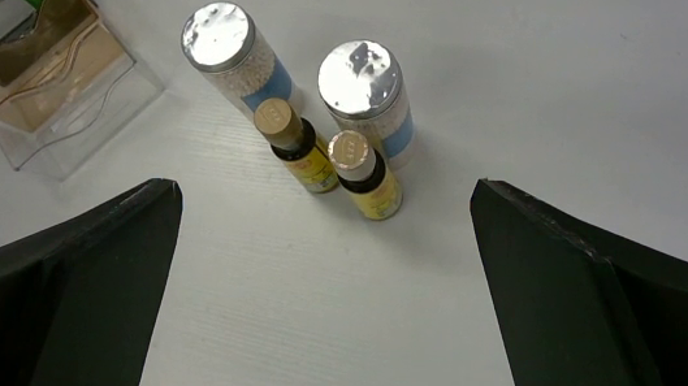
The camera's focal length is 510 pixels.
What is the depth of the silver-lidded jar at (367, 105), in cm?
36.4
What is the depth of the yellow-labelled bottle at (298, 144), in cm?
37.4
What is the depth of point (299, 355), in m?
0.432
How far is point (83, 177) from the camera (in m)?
0.546
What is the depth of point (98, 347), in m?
0.099
